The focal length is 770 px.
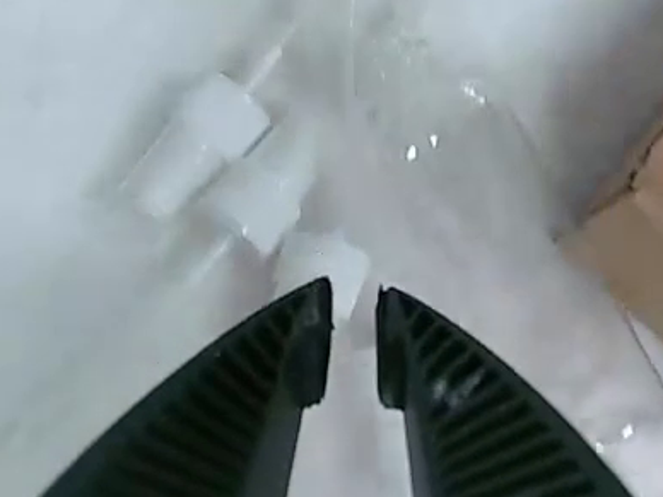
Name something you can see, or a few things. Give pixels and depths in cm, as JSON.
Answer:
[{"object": "small white spray tops", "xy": [199, 144], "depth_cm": 23.7}]

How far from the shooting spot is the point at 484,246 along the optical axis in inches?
9.04

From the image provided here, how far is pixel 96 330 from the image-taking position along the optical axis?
0.731ft

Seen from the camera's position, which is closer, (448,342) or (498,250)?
(448,342)

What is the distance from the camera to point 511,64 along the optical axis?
0.25 metres

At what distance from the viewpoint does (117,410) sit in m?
0.22

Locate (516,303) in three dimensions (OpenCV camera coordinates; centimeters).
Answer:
(5.5, 1.6, 22.5)

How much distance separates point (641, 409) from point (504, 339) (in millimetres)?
44

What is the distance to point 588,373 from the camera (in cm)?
21.9

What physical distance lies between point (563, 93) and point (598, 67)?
0.053 feet

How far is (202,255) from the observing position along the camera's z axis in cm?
22.9

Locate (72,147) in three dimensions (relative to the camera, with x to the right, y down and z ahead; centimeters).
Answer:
(-7.7, -3.0, 23.7)

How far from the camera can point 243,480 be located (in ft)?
0.31

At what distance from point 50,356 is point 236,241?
0.194 ft

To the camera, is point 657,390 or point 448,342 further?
point 657,390

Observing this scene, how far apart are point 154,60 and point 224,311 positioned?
84mm

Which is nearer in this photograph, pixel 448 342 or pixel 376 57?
pixel 448 342

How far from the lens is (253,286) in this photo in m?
0.23
